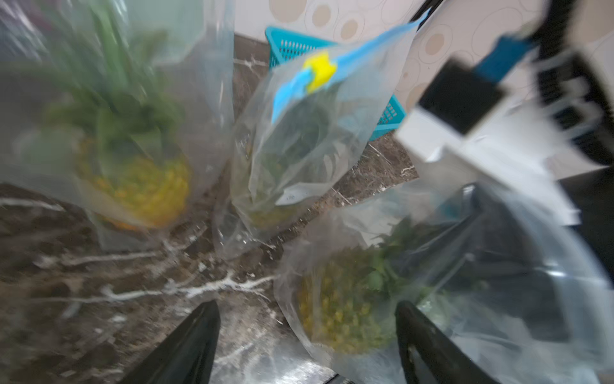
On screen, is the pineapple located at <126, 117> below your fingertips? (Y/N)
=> N
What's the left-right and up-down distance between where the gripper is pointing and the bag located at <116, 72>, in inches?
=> left: 4.9 / up: 3.5
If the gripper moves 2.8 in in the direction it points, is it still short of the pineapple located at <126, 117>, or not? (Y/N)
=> Y
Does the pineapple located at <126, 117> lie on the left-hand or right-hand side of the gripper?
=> left
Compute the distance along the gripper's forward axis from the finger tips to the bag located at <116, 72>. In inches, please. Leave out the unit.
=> 3.8
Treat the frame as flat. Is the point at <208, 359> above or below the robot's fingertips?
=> below
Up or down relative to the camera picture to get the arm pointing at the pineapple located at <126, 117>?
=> up
